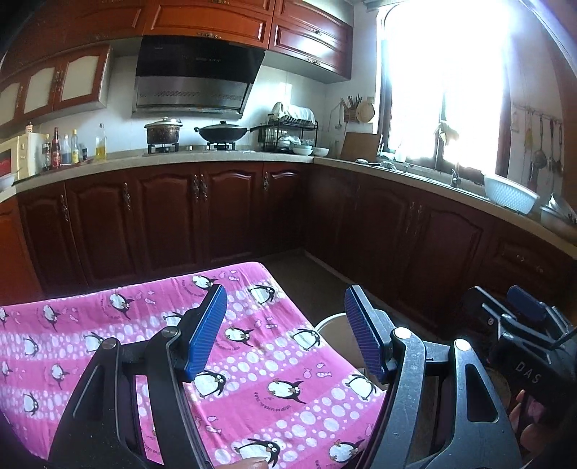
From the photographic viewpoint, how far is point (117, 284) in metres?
1.040

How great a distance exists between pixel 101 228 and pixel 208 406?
1.140m

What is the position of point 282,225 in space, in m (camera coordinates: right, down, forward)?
(-0.023, -0.077, 1.614)

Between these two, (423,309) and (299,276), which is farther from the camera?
(299,276)

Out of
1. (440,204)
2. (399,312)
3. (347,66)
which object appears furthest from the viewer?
(347,66)

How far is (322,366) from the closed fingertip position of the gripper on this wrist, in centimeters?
27.3

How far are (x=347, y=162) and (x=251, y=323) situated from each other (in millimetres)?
1166

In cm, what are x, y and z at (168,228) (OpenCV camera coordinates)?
(-66.7, -4.2, 114.3)

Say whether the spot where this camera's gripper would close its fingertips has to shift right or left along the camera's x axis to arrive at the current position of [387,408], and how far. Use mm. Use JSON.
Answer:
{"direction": "right", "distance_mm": 30}

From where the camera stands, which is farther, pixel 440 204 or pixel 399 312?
pixel 399 312

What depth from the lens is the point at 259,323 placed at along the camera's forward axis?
0.408 meters

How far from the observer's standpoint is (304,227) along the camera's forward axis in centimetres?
174.1

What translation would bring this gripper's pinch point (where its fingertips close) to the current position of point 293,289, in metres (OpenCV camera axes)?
(0.050, 0.306, 1.281)

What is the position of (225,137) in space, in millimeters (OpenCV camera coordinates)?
(-397, -658, 1338)

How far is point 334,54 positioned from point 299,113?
716 mm

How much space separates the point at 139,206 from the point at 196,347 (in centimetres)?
120.5

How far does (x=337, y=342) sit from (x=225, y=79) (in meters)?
1.722

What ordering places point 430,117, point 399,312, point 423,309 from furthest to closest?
point 430,117, point 399,312, point 423,309

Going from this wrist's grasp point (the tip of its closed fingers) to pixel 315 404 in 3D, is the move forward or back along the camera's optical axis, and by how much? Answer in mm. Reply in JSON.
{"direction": "forward", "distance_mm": 124}

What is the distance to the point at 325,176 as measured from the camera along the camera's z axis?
4.795 feet

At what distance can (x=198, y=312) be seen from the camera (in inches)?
3.63

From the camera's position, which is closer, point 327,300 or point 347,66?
point 327,300

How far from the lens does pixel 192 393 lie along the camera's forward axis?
24.9 centimetres

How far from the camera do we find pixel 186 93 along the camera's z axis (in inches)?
49.66

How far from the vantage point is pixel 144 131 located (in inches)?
49.36

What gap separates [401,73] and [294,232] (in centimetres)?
171.8

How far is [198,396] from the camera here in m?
0.247
